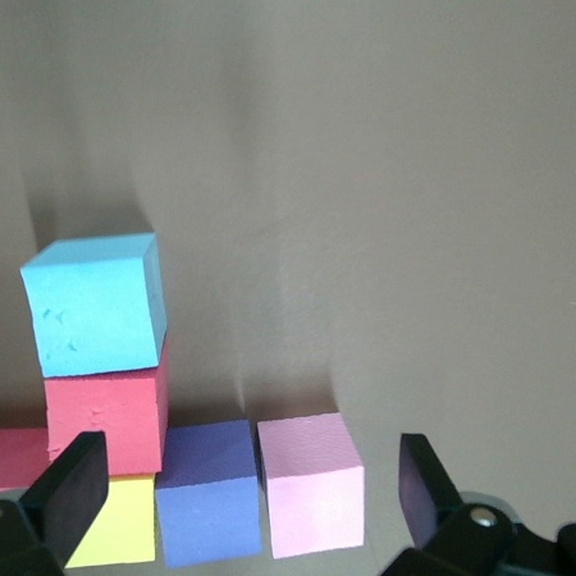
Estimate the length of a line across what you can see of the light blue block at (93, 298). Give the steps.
True size ≈ 7.5 cm
Edges: (87, 239), (102, 372)
Apparent size = √((102 − 87)² + (372 − 239)²) = 134 px
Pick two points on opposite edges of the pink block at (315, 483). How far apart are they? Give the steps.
True size ≈ 6.1 cm
Edges: (266, 490), (364, 478)
Apparent size = √((364 − 266)² + (490 − 478)²) = 99 px
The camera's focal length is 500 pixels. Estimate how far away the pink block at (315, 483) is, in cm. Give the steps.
Depth = focal length × true size / apparent size = 500 × 6.1 / 99 = 30.8 cm
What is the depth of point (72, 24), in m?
0.263
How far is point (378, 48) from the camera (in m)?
0.289
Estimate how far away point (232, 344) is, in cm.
33.0
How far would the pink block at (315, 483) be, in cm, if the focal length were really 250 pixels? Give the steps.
Depth = focal length × true size / apparent size = 250 × 6.1 / 99 = 15.4 cm
